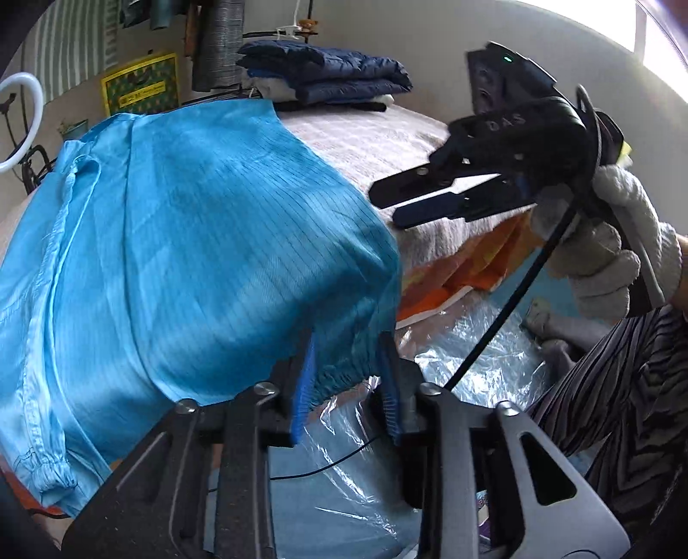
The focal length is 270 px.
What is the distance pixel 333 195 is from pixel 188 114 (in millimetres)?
376

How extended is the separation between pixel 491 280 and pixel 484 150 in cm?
55.3

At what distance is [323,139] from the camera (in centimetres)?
31.2

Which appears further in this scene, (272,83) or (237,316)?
(272,83)

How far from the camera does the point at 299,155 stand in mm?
230

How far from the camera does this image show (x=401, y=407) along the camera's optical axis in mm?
71

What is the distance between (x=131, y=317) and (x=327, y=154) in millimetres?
247

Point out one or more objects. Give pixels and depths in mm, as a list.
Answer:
- blue garment (185, 241): 166 mm

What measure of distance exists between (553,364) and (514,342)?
0.122 meters

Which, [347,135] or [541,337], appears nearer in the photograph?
[347,135]

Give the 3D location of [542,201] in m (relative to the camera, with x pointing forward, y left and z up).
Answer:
(0.117, -0.112, 0.042)

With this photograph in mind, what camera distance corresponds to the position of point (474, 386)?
1.343ft

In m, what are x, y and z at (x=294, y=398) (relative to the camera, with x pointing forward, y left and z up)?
(0.078, 0.017, -0.040)

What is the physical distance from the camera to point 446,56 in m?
0.798

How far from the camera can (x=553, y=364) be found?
434 millimetres

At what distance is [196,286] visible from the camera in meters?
0.144

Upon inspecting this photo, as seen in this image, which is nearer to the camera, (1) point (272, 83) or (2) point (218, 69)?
(1) point (272, 83)

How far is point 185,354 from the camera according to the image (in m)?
0.121
